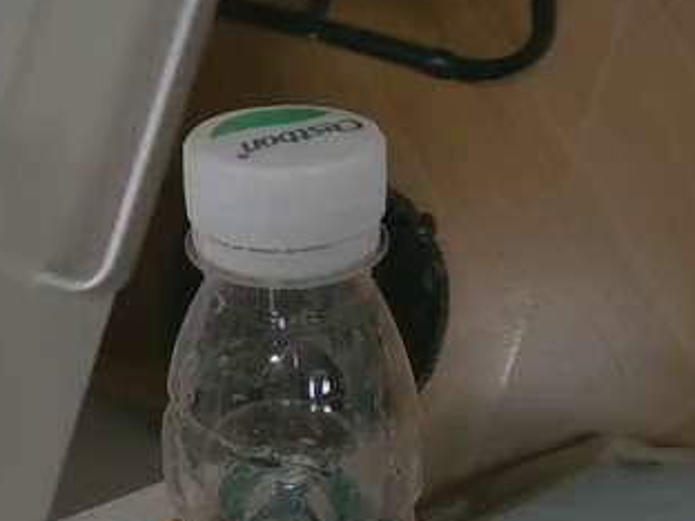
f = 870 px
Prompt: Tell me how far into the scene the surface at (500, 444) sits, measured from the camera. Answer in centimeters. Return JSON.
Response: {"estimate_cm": 100.4}

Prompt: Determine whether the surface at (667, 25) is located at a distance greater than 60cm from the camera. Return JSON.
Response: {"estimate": true}

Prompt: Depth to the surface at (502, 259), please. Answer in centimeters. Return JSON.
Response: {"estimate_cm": 101.9}

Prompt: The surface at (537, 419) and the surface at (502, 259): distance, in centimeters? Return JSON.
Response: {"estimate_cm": 18.6}

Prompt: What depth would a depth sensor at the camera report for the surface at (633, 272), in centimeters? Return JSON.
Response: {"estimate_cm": 99.4}

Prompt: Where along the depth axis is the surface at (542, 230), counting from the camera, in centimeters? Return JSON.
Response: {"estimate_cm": 101.3}

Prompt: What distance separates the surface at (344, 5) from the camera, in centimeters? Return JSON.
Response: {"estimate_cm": 109.0}

